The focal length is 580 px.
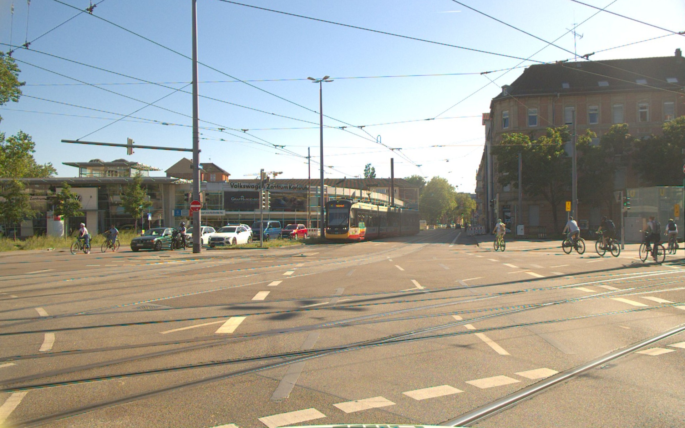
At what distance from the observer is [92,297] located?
12.0m

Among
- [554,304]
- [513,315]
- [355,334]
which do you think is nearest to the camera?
[355,334]

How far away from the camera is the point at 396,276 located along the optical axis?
1579 centimetres

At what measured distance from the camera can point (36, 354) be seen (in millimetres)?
6769

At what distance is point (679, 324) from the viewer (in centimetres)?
835

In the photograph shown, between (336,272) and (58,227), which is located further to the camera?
(58,227)

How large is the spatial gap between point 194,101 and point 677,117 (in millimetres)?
46963

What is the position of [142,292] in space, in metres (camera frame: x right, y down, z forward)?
(-4.58, 1.74, 12.79)

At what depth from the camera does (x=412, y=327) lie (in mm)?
8152

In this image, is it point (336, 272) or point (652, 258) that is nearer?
point (336, 272)

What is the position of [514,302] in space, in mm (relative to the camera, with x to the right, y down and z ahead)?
(3125, 1647, 10813)

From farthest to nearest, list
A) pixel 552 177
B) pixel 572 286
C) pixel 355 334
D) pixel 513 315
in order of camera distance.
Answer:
pixel 552 177, pixel 572 286, pixel 513 315, pixel 355 334

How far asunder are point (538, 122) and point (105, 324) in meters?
63.8

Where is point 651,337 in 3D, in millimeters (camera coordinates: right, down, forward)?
(3937, 1574, 7484)

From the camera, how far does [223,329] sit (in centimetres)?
820

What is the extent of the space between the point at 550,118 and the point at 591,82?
6168 mm

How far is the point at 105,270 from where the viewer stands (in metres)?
19.3

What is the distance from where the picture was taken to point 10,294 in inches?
502

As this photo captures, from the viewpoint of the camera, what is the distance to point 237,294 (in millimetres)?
12235

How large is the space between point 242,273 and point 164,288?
3.99 m

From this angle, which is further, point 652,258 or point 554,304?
point 652,258

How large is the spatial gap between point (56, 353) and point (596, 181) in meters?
59.1

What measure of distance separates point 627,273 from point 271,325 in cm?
1265
